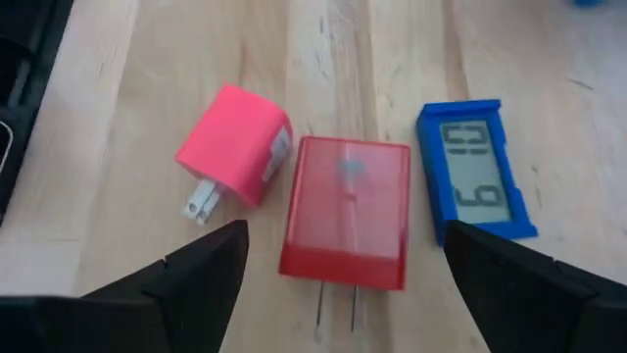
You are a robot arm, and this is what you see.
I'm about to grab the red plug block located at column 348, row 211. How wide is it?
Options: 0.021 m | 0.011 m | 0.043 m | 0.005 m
0.043 m
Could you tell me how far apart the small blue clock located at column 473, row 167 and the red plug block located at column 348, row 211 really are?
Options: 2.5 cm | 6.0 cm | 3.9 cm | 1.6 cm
6.0 cm
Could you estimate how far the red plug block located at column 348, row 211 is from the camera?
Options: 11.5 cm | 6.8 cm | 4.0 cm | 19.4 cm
11.5 cm
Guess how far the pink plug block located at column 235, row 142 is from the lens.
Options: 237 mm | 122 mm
122 mm
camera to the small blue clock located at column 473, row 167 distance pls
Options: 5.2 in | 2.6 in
5.2 in
